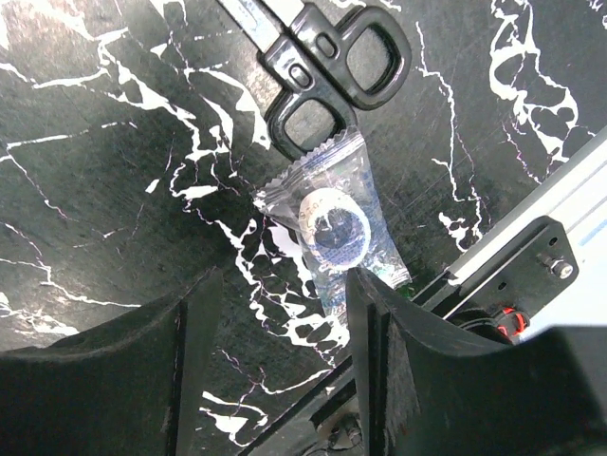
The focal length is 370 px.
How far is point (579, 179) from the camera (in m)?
0.220
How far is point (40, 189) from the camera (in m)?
0.124
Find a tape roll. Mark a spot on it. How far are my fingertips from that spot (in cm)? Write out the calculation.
Where the fingertips would meet: pixel (283, 273), depth ~ 14.9 cm
Tape roll: pixel (334, 223), depth ~ 15.4 cm
Ahead = object depth - fingertip depth = 15.4 - 14.9 = 0.5 cm
Right of the fingertips ~ 2.1 cm
Down from the fingertips ~ -2.0 cm
Straight-line distance = sqrt(ahead**2 + right**2 + down**2) = sqrt(0.5**2 + 2.1**2 + (-2.0)**2) = 2.9 cm
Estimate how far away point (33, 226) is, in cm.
12.9
